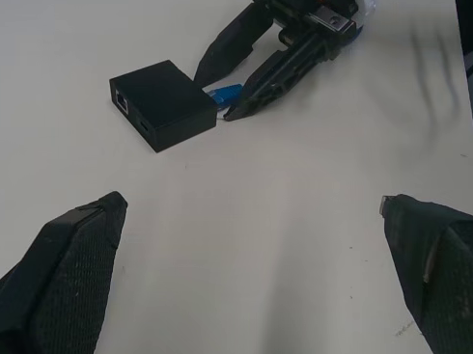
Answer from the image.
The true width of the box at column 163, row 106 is 0.049 metres.
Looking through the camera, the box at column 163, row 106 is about 0.231 metres away.
